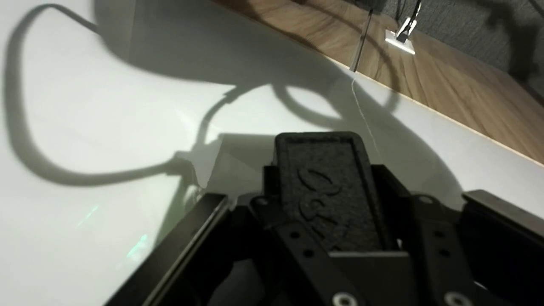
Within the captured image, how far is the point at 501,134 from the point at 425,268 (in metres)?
0.56

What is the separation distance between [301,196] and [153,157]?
12.4 centimetres

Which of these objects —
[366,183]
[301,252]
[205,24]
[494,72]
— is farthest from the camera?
[494,72]

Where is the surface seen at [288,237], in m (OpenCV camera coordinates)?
(0.005, 0.026, 0.094)

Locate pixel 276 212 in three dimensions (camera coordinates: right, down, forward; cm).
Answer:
(0.2, 2.2, 11.3)

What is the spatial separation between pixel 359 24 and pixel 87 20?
2.264 feet

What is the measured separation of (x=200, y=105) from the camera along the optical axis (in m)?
0.28

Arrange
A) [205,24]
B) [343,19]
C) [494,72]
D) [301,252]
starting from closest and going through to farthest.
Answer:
[301,252] < [205,24] < [343,19] < [494,72]

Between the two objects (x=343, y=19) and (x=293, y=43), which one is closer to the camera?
(x=293, y=43)

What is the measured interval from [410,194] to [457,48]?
4.395 ft

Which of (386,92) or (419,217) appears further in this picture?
(386,92)

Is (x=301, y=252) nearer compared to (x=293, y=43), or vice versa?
(x=301, y=252)

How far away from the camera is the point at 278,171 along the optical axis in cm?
15.4

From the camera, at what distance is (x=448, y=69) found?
2.619 ft

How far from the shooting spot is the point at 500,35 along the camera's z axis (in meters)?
1.16

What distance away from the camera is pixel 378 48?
0.69 meters

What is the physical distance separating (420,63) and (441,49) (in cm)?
39.9

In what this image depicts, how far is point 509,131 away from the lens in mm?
552

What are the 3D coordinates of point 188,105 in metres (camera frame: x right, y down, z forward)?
(-0.073, -0.042, 0.278)

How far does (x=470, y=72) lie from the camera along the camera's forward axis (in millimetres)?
878

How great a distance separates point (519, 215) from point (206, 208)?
4.46 inches

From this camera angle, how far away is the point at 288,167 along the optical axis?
154mm

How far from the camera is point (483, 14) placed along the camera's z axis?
44.94 inches
